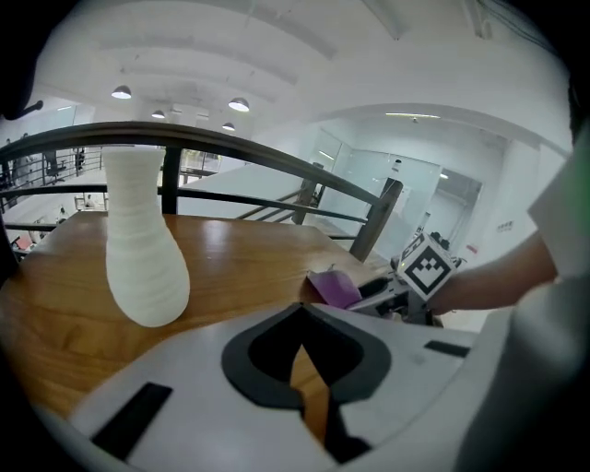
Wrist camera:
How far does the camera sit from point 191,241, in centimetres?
Approx. 29.9 cm.
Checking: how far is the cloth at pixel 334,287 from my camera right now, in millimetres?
Approx. 270 mm.
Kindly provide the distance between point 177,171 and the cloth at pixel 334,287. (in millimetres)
Approx. 615 mm.
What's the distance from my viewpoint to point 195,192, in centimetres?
Approx. 46.5 cm.
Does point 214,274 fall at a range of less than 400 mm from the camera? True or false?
True.
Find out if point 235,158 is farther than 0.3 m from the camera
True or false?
True.
